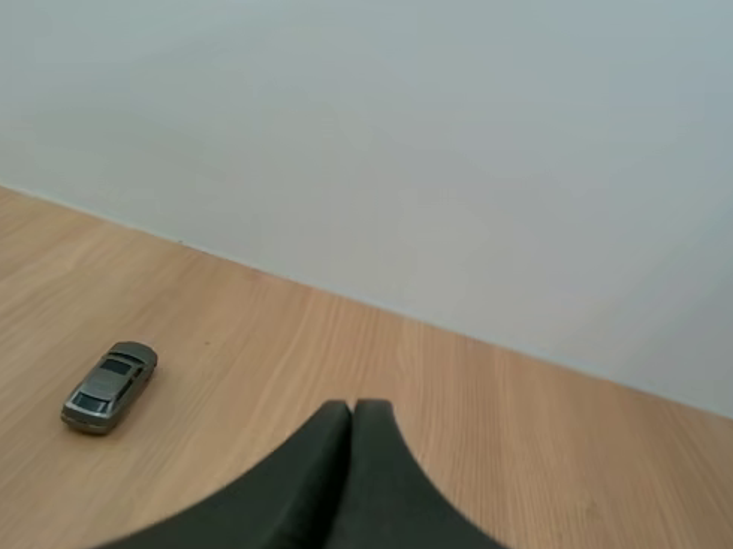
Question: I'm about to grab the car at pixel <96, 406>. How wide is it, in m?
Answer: Approximately 0.027m.

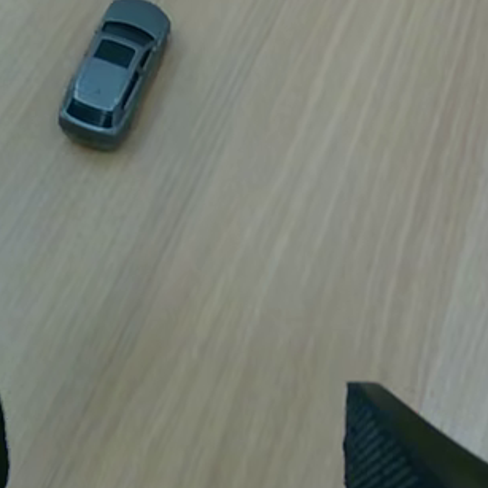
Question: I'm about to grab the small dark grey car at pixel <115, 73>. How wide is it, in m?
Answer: Approximately 0.024m.

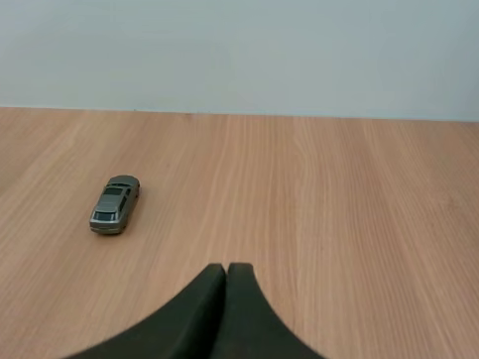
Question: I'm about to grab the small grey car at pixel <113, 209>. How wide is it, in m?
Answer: Approximately 0.026m.

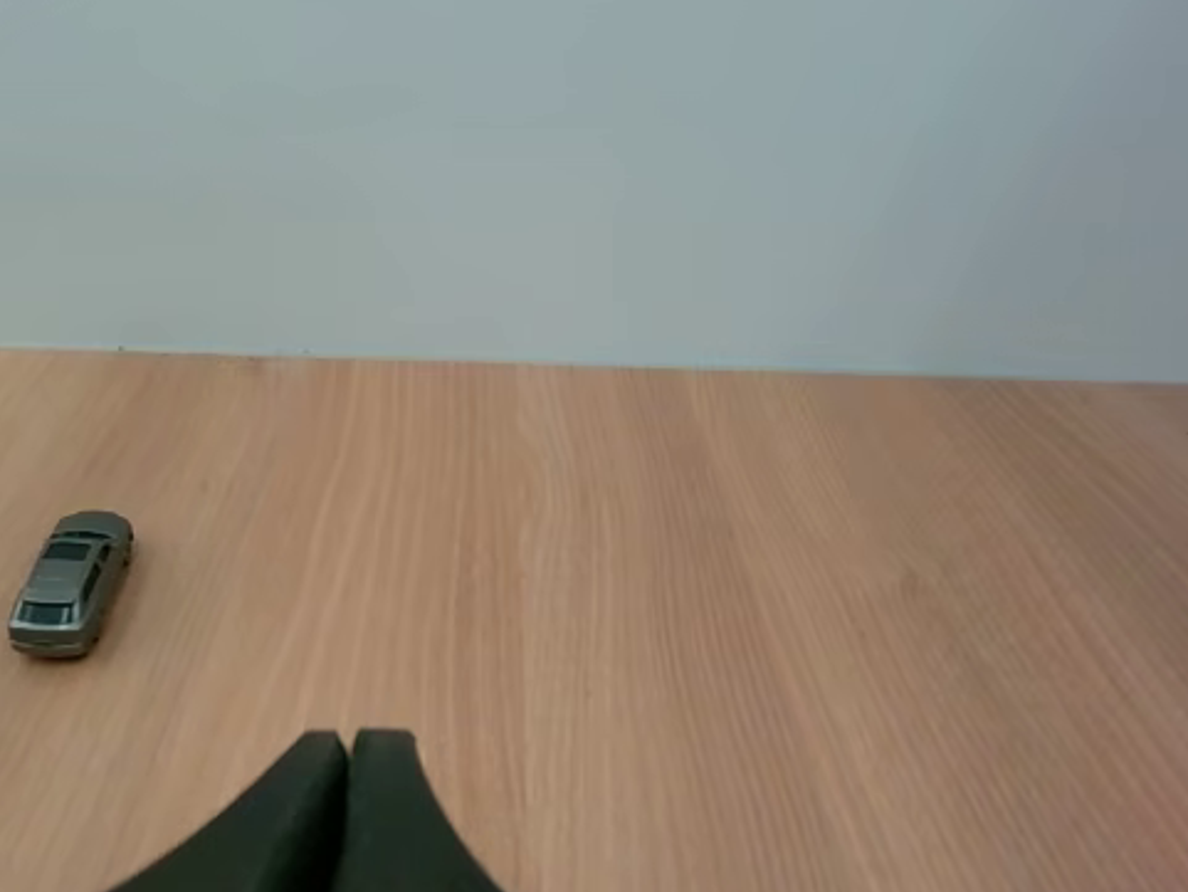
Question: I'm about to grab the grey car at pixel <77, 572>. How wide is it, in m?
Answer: Approximately 0.027m.

